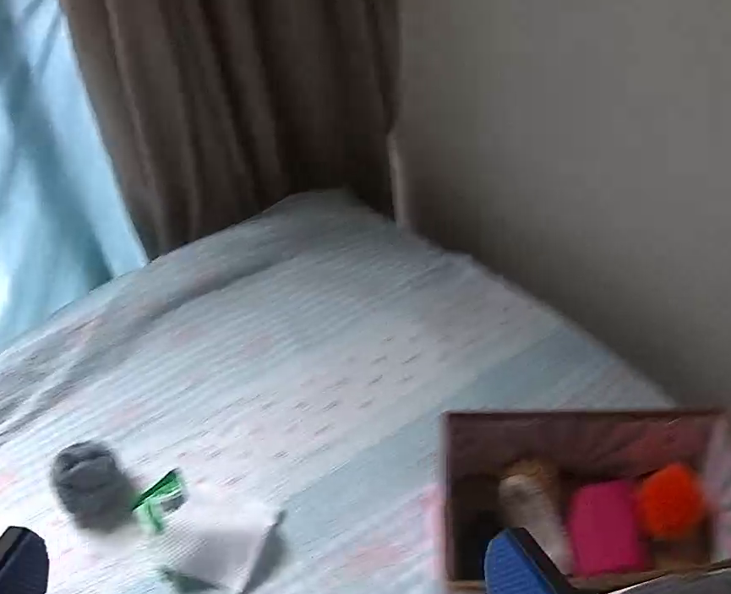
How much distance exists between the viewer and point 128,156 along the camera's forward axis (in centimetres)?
82.8

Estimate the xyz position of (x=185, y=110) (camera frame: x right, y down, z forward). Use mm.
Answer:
(-295, -336, 823)

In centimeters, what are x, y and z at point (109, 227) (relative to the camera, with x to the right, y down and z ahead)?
(-53.2, -16.3, 99.9)

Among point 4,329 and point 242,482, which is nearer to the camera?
point 242,482

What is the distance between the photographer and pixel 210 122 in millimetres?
882

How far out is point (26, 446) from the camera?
0.580 metres

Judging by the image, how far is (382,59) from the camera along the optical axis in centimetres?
99.6

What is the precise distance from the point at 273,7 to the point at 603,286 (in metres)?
0.787

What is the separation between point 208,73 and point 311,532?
0.768m

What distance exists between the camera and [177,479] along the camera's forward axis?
511 mm

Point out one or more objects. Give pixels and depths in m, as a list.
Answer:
- open cardboard box (584, 427): 0.466 m
- brown curtain (212, 21): 0.841 m
- orange pom-pom (673, 498): 0.412 m
- pink pouch (605, 528): 0.412 m

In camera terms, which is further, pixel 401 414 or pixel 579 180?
pixel 579 180

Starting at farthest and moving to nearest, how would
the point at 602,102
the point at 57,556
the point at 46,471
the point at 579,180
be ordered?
the point at 579,180 > the point at 602,102 > the point at 46,471 > the point at 57,556

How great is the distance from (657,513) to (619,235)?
17.49 inches

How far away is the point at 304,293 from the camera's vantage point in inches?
30.87

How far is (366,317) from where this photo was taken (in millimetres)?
734

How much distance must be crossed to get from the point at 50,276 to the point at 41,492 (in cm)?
60.2

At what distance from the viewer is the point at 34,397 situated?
0.643 m
